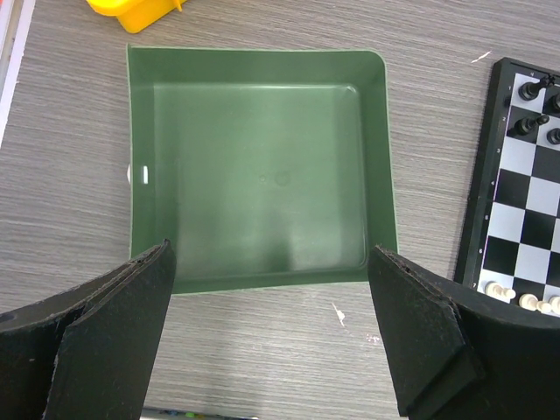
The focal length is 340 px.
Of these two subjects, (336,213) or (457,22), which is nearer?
(336,213)

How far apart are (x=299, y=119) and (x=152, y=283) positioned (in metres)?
0.236

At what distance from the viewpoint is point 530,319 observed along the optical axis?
0.065 m

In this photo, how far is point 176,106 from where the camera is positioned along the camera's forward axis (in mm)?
308

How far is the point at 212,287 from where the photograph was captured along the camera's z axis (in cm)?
27.6

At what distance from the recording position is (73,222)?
0.962 feet

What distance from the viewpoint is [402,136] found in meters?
0.328

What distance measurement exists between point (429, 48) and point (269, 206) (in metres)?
0.224

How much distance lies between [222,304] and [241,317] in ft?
0.064

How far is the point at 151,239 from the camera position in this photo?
0.280 m

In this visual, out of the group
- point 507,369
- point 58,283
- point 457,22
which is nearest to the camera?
point 507,369

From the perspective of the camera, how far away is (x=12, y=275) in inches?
11.24

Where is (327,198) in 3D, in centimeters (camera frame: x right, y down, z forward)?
(4.3, -1.3, 31.6)

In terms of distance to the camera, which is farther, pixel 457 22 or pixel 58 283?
pixel 457 22

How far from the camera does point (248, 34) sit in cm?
32.0

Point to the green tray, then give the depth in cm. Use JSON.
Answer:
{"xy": [262, 54], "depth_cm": 26.5}

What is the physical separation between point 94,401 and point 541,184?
38.2cm

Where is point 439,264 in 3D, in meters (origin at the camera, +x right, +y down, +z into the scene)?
(0.150, 0.050, 0.322)
